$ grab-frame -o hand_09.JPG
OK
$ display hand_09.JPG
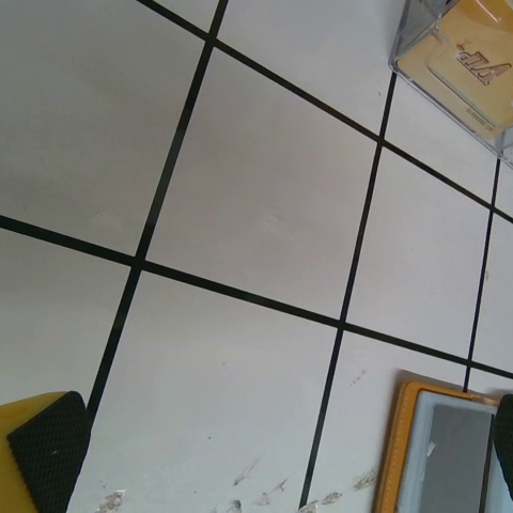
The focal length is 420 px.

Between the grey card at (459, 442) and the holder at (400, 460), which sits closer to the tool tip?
the holder

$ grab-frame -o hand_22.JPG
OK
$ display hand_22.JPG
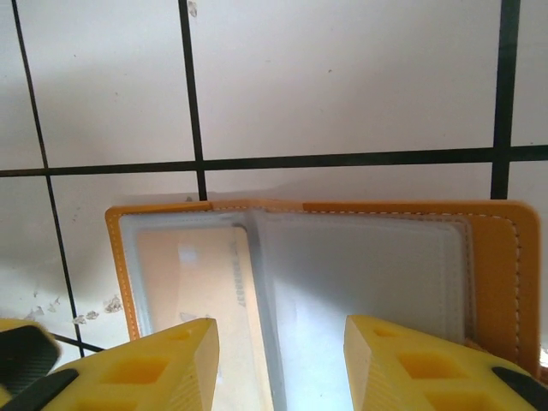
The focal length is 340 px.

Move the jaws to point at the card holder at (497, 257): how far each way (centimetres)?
5.6 centimeters to the right, 2.2 centimeters up

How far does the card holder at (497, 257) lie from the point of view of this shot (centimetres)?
8.7 centimeters

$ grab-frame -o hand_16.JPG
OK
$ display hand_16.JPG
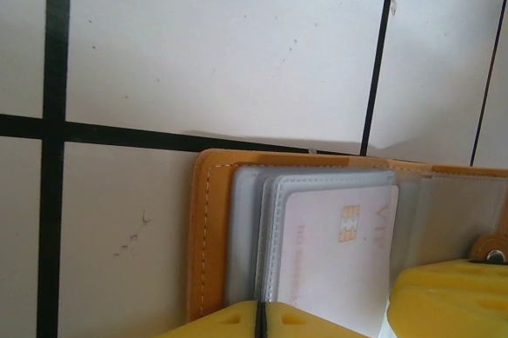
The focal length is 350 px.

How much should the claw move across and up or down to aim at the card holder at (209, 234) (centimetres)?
1.3 centimeters to the left, 2.5 centimeters up

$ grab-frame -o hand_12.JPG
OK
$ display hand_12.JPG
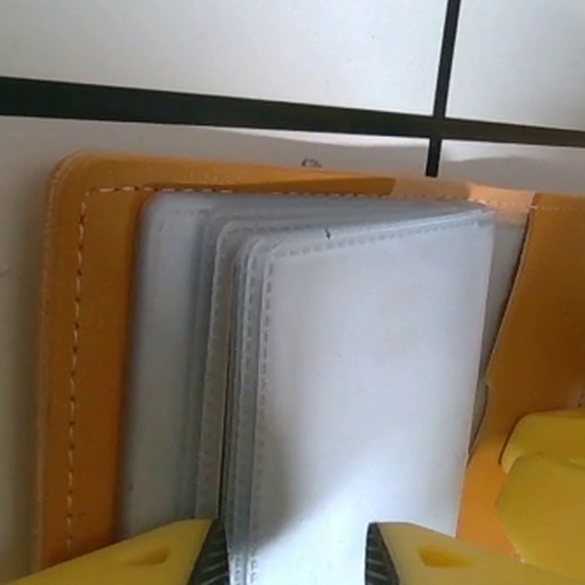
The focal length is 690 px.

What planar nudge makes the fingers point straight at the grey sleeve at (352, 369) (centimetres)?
0.8 centimeters to the right, 2.1 centimeters up

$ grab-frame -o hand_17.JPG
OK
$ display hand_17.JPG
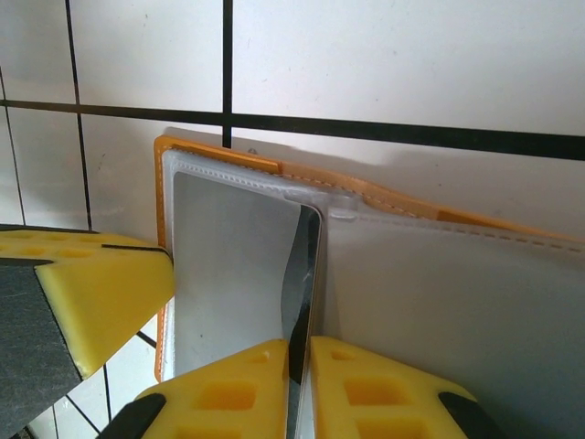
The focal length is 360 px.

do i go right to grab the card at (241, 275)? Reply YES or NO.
NO

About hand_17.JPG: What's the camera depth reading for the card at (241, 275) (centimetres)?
10.4 centimeters

